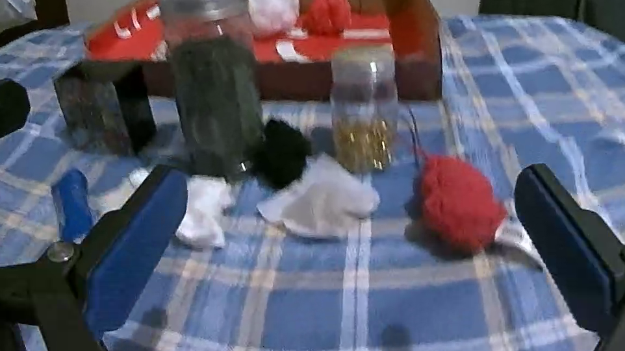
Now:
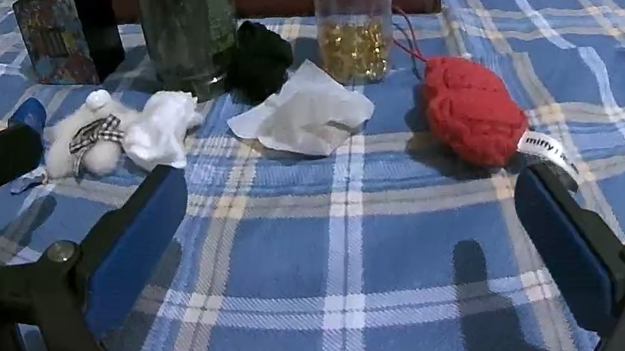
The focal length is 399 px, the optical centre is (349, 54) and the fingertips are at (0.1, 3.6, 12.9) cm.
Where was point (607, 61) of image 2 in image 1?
[585, 151]
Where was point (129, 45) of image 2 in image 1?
[160, 120]
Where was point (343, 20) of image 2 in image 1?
[354, 115]
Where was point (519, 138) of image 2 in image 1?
[496, 229]
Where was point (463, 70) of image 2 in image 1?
[454, 172]
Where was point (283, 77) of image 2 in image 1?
[303, 166]
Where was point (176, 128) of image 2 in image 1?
[214, 212]
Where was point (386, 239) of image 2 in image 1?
[387, 306]
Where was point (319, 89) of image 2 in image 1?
[334, 183]
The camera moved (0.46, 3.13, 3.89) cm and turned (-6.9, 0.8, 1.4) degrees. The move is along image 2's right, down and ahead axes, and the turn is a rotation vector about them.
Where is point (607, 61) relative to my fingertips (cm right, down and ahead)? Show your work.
In image 1: (585, 151)
Lens distortion: too large to triangulate
Depth ≈ 21.6 cm
Right of the camera ≈ 16.5 cm
Down from the camera ≈ 0.5 cm
Offset = (right, down, depth) − fingertips = (16.5, 0.5, 21.6) − (0.1, 3.6, 12.9) = (16.4, -3.1, 8.7) cm
Between the fingers? no
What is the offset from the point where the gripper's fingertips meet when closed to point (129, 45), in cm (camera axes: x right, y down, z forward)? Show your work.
In image 1: (160, 120)
Lens distortion: too large to triangulate
Depth ≈ 28.6 cm
Right of the camera ≈ -17.7 cm
Down from the camera ≈ -0.7 cm
Offset = (right, down, depth) − fingertips = (-17.7, -0.7, 28.6) − (0.1, 3.6, 12.9) = (-17.8, -4.3, 15.7) cm
Between the fingers? no
